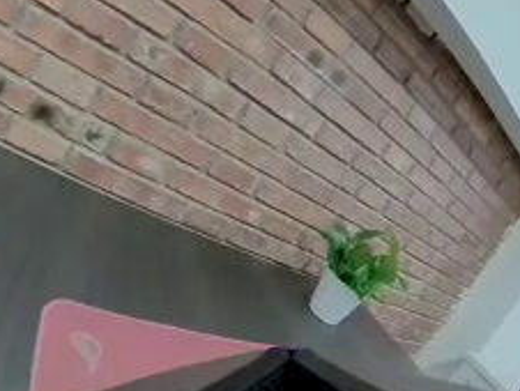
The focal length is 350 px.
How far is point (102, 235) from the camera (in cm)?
49.0
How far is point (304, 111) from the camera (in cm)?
72.0
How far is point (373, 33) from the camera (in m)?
0.715
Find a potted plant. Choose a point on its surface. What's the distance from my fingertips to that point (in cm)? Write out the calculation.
Where the fingertips would meet: pixel (310, 345), depth ~ 11.0 cm
Potted plant: pixel (362, 267), depth ~ 70.0 cm
Forward = object depth - fingertip depth = 70.0 - 11.0 = 59.0 cm
Right of the fingertips ~ 15.0 cm
Down from the fingertips ~ 11.8 cm
Straight-line distance = sqrt(forward**2 + right**2 + down**2) = sqrt(59.0**2 + 15.0**2 + 11.8**2) = 62.0 cm
